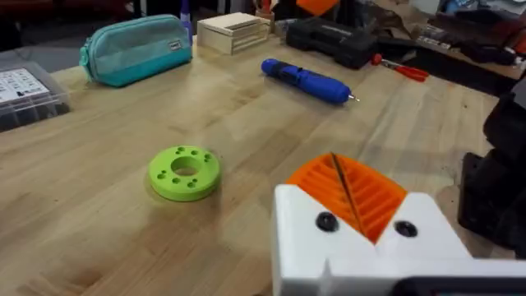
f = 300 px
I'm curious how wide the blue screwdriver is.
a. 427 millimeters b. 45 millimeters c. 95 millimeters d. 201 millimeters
b
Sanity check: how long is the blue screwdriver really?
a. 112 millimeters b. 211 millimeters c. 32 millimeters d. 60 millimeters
b
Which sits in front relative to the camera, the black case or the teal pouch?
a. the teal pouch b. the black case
a
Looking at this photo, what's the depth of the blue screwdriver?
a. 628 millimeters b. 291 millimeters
a
